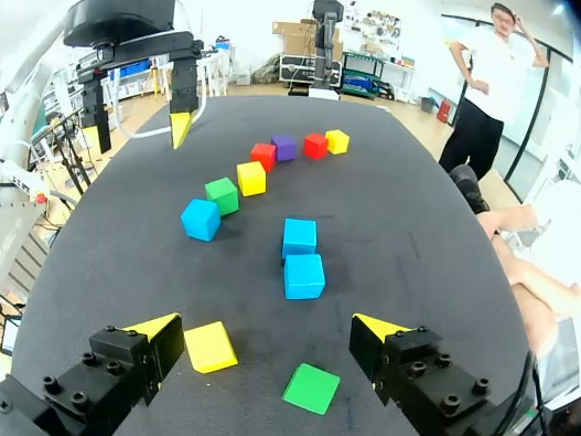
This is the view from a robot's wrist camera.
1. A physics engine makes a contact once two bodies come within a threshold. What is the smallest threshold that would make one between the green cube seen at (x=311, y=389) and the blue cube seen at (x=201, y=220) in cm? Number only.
15
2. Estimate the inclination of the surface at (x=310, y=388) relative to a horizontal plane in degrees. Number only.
0
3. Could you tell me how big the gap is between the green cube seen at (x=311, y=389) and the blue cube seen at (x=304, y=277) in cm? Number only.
6
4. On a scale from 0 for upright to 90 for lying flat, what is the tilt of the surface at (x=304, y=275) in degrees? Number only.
87
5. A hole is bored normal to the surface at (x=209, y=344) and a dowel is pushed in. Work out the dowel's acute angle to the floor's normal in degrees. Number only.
1
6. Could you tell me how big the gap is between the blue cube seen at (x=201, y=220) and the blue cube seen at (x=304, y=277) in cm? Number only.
9
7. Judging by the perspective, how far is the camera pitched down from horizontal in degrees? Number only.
46
